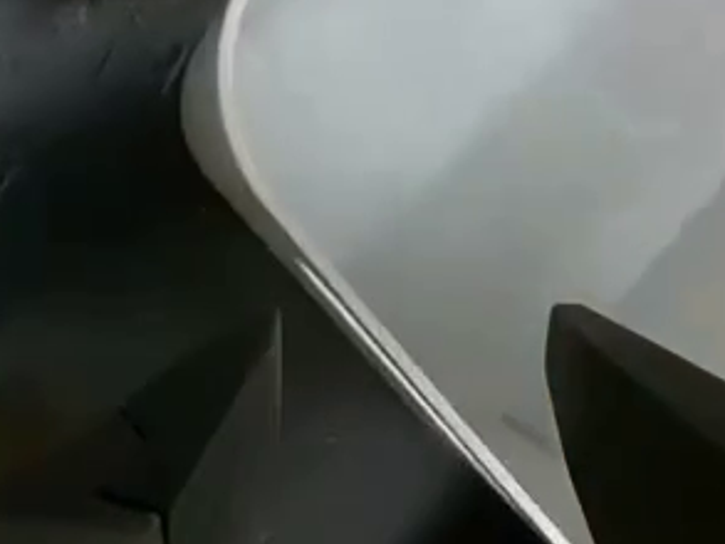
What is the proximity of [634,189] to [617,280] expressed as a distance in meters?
0.025

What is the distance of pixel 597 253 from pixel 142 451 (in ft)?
0.561

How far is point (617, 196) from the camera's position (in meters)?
0.217

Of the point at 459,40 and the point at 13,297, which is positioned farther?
the point at 459,40

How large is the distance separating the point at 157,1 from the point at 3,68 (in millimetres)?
33

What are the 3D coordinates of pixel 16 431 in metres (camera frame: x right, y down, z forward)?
(-0.071, 0.032, 0.166)

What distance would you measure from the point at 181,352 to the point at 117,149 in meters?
0.046

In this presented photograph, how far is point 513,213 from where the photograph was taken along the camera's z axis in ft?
0.672

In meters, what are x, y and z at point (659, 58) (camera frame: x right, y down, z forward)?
(0.081, -0.058, 0.216)

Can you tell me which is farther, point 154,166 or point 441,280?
point 441,280

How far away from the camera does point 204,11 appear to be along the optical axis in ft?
0.551

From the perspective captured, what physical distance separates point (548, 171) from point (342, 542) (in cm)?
10.5

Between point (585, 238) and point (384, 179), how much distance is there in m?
0.061

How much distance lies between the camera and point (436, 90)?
191 millimetres

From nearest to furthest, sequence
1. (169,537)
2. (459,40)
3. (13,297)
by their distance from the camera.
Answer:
(169,537) < (13,297) < (459,40)

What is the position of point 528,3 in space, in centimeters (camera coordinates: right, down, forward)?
(4.1, -6.7, 19.7)

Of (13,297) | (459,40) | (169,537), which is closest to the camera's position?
(169,537)

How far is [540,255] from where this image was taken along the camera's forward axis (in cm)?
21.0

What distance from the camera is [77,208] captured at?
0.164 meters

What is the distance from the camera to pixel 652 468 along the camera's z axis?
8.2 cm

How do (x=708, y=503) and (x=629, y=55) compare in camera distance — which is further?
(x=629, y=55)

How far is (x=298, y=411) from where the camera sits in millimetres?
190

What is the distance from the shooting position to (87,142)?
6.42 inches
